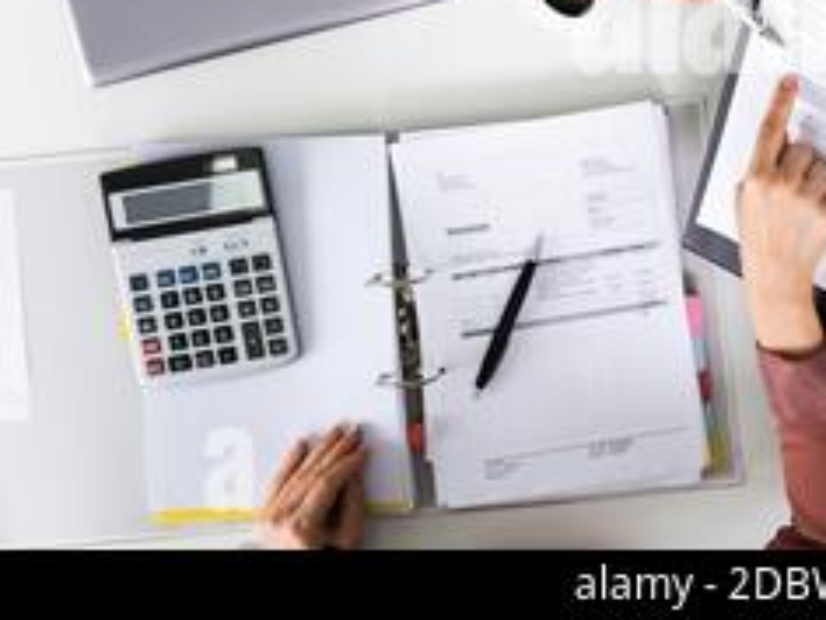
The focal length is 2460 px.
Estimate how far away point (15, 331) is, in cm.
196.9
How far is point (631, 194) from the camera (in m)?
1.97
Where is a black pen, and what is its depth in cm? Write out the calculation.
Location: (505, 320)
Opposite edges: (477, 394), (537, 239)
Size in the image = sqrt((537 - 477)^2 + (394 - 239)^2) = 166 px
Physical size ≈ 13.1 cm
Distance = focal length * physical size / size in the image = 2460 * 13.1 / 166 = 194.1 cm
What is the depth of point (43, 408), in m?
1.97
